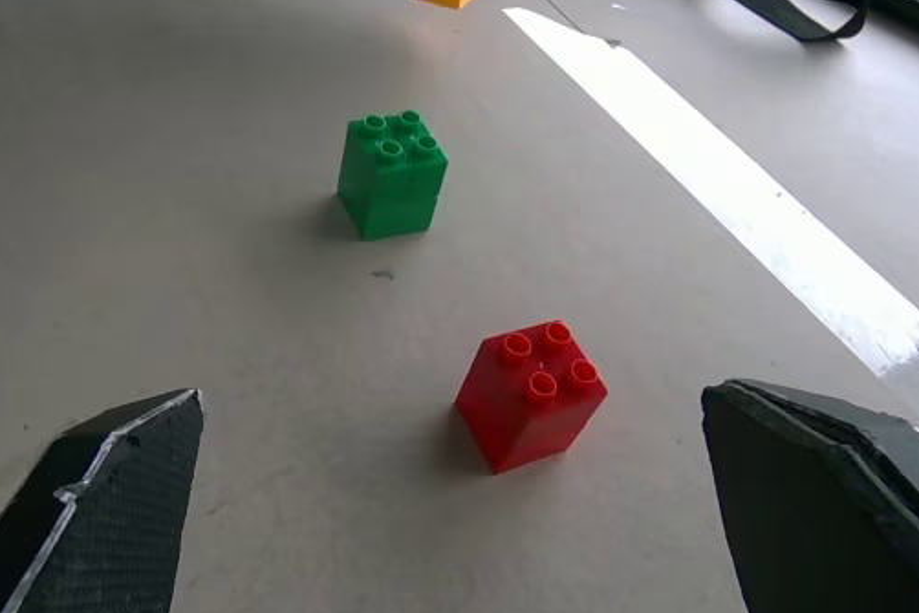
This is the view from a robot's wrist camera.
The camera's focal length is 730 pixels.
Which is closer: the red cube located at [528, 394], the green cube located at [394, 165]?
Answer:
The red cube, by the look of it.
